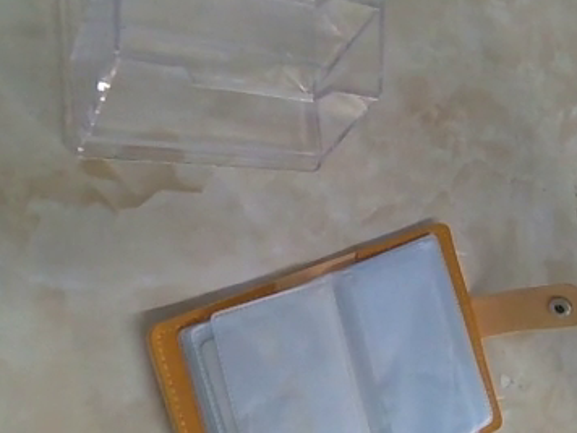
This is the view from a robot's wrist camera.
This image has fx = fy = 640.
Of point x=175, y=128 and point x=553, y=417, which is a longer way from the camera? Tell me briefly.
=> For point x=175, y=128 versus point x=553, y=417, the deeper object is point x=553, y=417.
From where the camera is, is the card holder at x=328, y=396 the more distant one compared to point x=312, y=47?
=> No
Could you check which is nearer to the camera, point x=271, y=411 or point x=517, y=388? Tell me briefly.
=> Of point x=271, y=411 and point x=517, y=388, nearest the camera position is point x=271, y=411.
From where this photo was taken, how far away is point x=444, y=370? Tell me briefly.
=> Point x=444, y=370 is at a depth of 0.284 metres.
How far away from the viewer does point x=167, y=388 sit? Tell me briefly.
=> The camera sees point x=167, y=388 at a depth of 0.217 metres.
